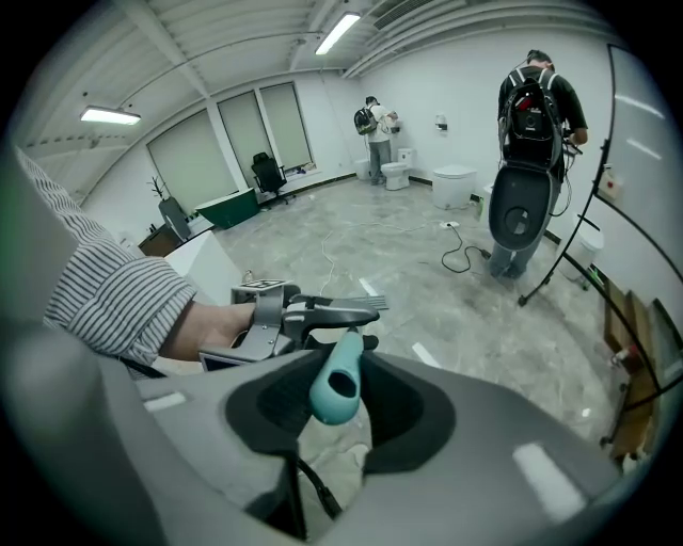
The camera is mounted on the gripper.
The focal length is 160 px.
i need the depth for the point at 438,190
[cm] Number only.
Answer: 178.2
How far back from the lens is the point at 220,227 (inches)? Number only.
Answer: 113.6
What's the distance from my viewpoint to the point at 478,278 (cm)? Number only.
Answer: 101.9
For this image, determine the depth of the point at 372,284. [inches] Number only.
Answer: 46.7
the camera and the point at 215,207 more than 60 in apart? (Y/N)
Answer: Y
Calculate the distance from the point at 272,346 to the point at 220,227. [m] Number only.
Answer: 3.875
